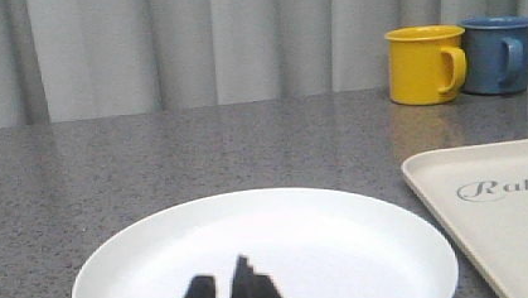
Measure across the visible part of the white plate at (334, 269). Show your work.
Actual span: about 18.0 cm
Edges: (77, 274), (456, 291)
Span in pixels = sqrt((456 - 77)^2 + (291 - 274)^2) = 379 px
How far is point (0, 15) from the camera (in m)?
0.693
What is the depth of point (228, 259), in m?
0.360
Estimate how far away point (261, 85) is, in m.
0.724
